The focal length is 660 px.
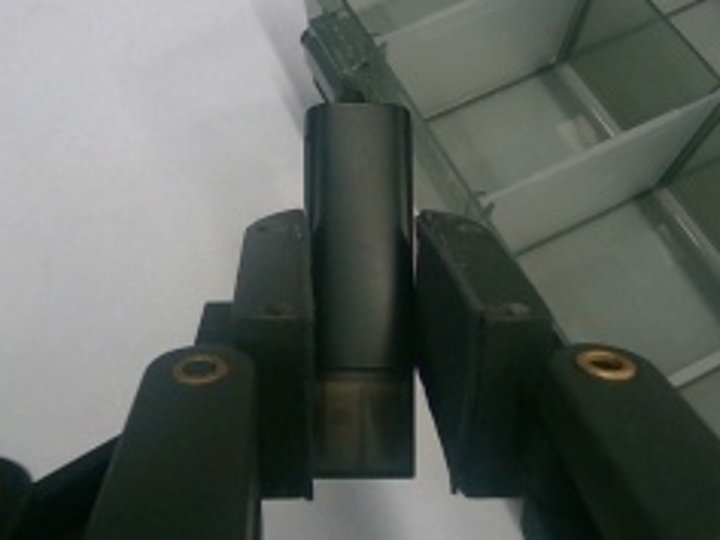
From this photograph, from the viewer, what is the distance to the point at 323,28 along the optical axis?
0.554ft

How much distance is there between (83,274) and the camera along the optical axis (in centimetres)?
18.1

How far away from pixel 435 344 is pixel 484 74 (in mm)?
119

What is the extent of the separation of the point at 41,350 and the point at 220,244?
0.184 feet

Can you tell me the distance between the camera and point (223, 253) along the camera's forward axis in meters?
0.183

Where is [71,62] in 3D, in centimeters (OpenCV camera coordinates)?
(-9.4, -6.8, 20.9)

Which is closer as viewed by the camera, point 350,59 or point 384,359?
point 384,359

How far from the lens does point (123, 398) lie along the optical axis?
0.548 ft

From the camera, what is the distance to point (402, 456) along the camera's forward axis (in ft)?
0.321

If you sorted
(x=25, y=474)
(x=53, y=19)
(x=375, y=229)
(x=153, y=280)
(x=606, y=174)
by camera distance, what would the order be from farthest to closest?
(x=53, y=19), (x=153, y=280), (x=606, y=174), (x=375, y=229), (x=25, y=474)

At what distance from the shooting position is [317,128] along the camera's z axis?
11.5cm

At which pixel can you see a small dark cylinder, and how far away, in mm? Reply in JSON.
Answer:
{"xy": [360, 229], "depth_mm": 106}

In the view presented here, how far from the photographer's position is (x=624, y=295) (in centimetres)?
17.5

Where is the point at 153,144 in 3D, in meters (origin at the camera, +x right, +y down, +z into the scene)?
(-0.063, -0.038, 0.197)

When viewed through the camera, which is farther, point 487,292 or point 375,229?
point 375,229

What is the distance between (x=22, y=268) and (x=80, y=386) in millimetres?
41

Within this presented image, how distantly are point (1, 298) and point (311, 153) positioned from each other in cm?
11.5

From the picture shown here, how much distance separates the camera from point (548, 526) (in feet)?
0.239
